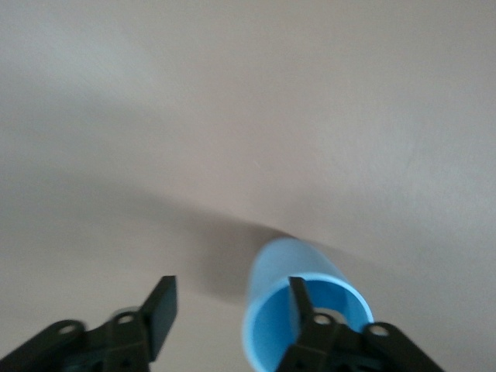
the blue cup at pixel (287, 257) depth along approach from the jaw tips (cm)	4.2
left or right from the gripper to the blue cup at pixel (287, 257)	right
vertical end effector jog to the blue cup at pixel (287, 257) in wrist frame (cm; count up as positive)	+1.2
